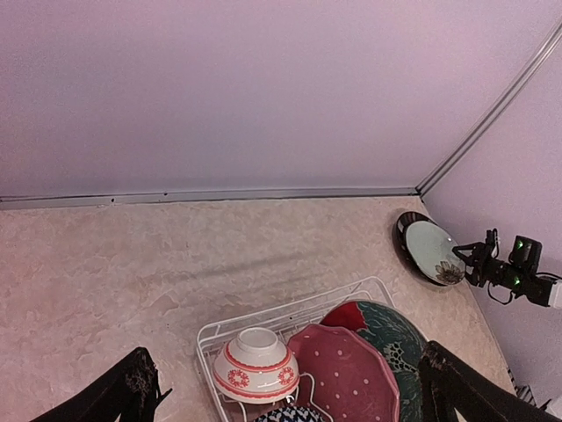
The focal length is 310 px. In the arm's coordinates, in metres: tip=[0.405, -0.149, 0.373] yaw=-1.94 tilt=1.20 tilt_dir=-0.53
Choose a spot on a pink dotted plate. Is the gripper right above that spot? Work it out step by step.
Pink dotted plate: pixel (356, 389)
Spot straight below the gripper: (182, 412)
Error right in the picture ≈ 0.189 m
Error up in the picture ≈ 0.028 m
Picture right, in the arm's axes = (cos(yaw), sin(yaw)) = (cos(-1.94), sin(-1.94)) = (-0.361, -0.933)
Picture up, in the arm's axes = (-sin(yaw), cos(yaw)) = (0.933, -0.361)
Move = error right × picture right + error up × picture up = 0.189 × (-0.361, -0.933) + 0.028 × (0.933, -0.361) = (-0.042, -0.186) m
Target = tip + move = (0.405, -0.149) + (-0.042, -0.186) = (0.363, -0.335) m
Distance to move = √((-0.042)² + (-0.186)²) = 0.191 m
Lined up (within 0.02 m)? 0.191 ≥ 0.02, so no
